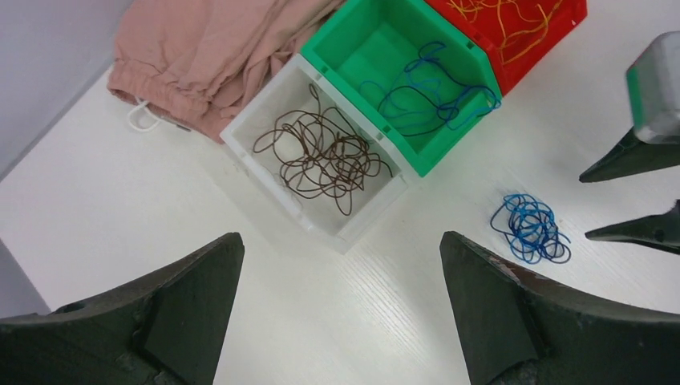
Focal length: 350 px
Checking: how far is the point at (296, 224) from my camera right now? 42.5 centimetres
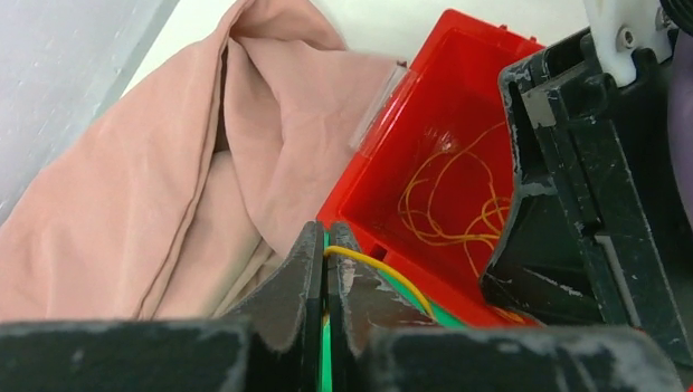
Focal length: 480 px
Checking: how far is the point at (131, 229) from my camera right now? 28.9 centimetres
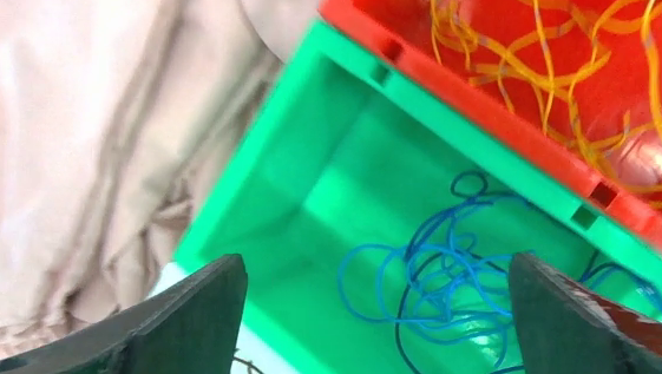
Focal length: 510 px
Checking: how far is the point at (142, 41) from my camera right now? 25.0 centimetres
